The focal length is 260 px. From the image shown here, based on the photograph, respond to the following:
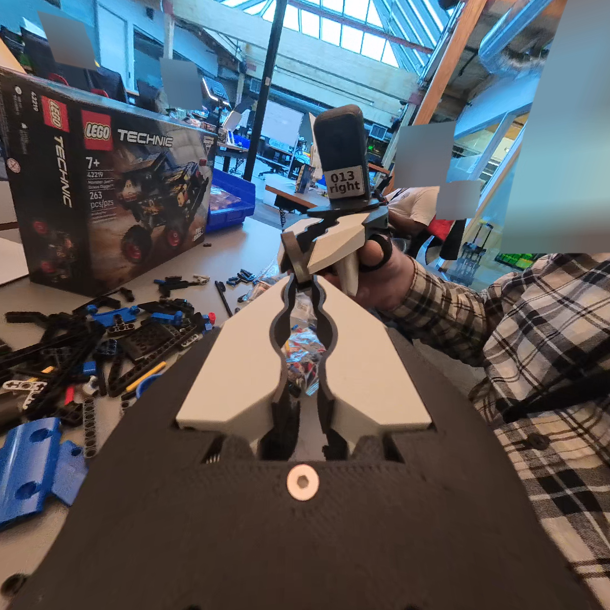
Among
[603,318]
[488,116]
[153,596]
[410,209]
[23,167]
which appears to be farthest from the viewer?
[488,116]

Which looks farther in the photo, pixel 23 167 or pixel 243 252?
pixel 243 252

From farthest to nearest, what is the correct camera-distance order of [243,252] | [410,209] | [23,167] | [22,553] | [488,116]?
[488,116] → [410,209] → [243,252] → [23,167] → [22,553]

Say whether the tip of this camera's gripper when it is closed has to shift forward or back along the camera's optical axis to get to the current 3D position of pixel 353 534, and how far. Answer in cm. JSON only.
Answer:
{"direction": "back", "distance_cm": 10.9}

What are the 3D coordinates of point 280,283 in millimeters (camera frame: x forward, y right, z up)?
(123, -12, 10)

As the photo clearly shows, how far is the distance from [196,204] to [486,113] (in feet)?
21.64

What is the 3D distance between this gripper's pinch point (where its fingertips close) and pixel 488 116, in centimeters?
655.0

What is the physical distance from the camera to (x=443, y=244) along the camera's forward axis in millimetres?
1949

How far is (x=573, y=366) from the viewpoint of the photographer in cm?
21.0

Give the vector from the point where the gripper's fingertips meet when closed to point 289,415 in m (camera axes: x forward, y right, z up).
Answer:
(0.089, -0.015, -0.119)

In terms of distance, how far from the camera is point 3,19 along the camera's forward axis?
3798mm

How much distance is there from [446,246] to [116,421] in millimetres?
2192

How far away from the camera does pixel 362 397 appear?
6.9 cm

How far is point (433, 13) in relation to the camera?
4.77m

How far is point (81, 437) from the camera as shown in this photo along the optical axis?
0.592 feet

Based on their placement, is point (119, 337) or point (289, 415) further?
point (119, 337)

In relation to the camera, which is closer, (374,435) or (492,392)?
(374,435)

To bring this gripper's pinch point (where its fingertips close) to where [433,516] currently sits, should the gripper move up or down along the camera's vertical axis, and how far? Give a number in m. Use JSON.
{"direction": "down", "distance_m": 0.052}

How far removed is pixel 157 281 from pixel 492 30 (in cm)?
473.3

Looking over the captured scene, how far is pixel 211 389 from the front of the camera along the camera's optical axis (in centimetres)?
7.2

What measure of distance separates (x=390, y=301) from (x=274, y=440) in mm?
202

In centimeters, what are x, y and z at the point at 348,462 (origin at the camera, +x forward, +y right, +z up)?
(5.2, 0.9, -3.2)

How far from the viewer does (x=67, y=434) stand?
0.18 meters

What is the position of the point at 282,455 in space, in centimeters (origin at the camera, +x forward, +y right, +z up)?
(21.0, -1.8, -12.3)

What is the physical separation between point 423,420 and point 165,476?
60 mm

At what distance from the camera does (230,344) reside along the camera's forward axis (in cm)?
8.7

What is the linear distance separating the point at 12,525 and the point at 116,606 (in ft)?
0.60
